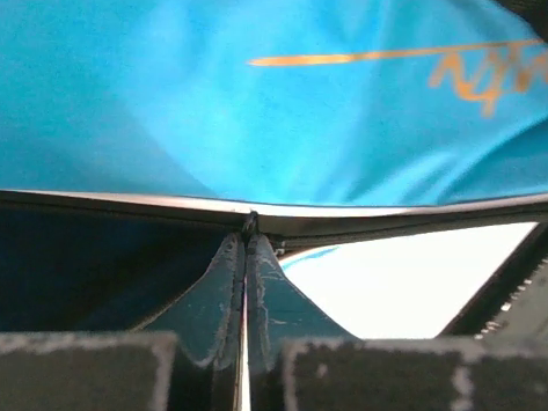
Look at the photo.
Along the camera's viewing axis, the point at (2, 101) is 16.7 cm out.
Along the camera's viewing axis, the point at (514, 332) is 41.9 cm out.
Along the camera's viewing axis, the point at (112, 127) is 17.3 cm out.
Along the camera's viewing axis, the point at (123, 162) is 17.6 cm out.
Along the camera's viewing axis, the point at (546, 358) is 3.5 cm out.
Along the camera's viewing axis, the point at (175, 359) is 4.0 cm out.
Taking depth into account, the point at (462, 315) and the point at (112, 127) are 32.8 cm apart.
The picture puts the point at (462, 315) at a depth of 40.1 cm.
